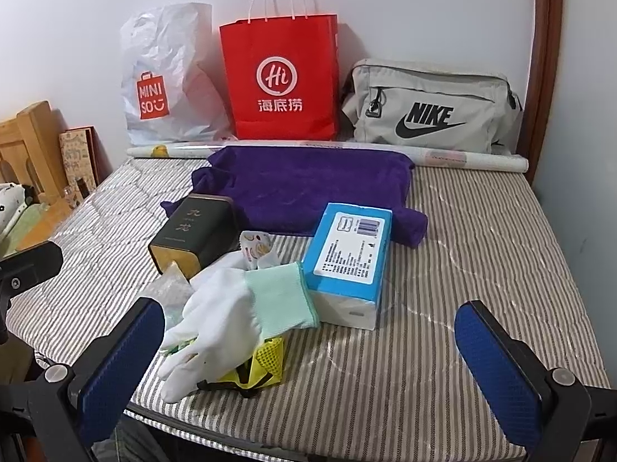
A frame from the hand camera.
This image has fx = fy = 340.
If you edit the photo so the boxy blue tissue pack and the glove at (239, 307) trade places, would the boxy blue tissue pack then be on the right or left of the glove? Answer: left
If a vertical crop line were drawn between the boxy blue tissue pack and the glove, which side, left or right, should you keep to retain the boxy blue tissue pack? Answer: right
